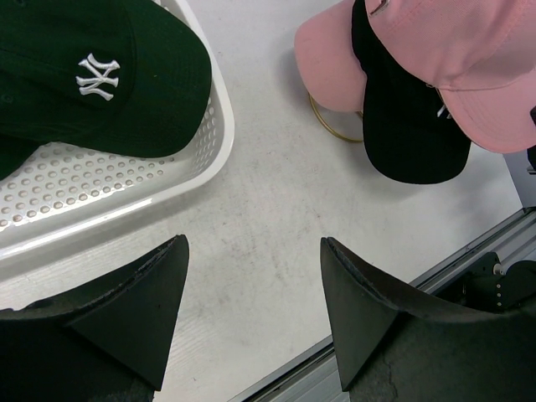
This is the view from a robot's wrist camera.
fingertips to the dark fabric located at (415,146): 33.0 centimeters.
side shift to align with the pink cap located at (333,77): 8.3 centimeters to the right.
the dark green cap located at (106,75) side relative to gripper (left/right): Left.
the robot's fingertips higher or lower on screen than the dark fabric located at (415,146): Lower.
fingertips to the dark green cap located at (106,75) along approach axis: 16.8 centimeters.
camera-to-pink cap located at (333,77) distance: 40.0 centimeters.
